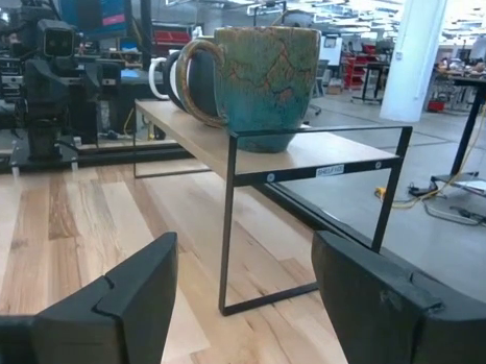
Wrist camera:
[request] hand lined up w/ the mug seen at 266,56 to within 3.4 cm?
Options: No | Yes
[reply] No
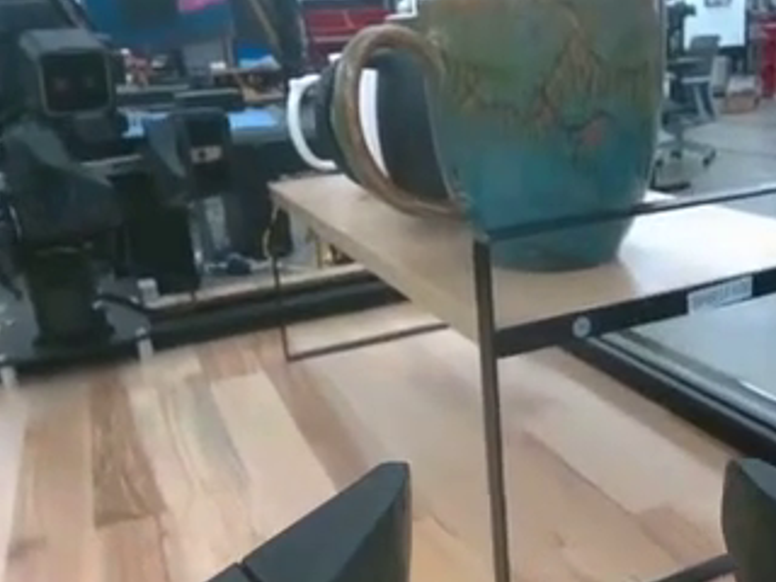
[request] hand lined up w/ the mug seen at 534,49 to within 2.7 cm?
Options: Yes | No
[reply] No
